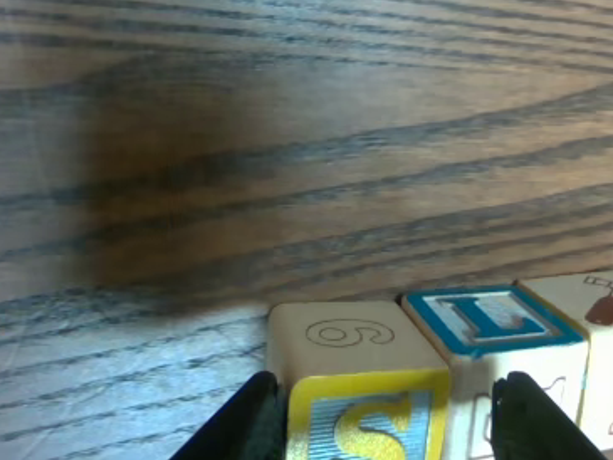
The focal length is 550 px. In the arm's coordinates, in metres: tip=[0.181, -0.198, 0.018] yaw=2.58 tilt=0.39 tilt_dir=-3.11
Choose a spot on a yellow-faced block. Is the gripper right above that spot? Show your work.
Yellow-faced block: at (353, 360)
Spot straight below the gripper: (375, 398)
Gap right in the image ≈ -0.002 m
Gap up in the image ≈ 0.006 m
Image right, in the arm's axes = (cos(yaw), sin(yaw)) = (cos(2.58), sin(2.58)) = (-0.846, 0.533)
Image up, in the arm's axes = (-sin(yaw), cos(yaw)) = (-0.533, -0.846)
Move = gap right · image right + gap up · image up = -0.002 · (-0.846, 0.533) + 0.006 · (-0.533, -0.846) = (-0.002, -0.006) m
Target = tip + move = (0.181, -0.198) + (-0.002, -0.006) = (0.179, -0.204) m
Distance to move = √((-0.002)² + (-0.006)²) = 0.006 m
Lined up (within 0.02 m)? 0.006 < 0.02, so yes
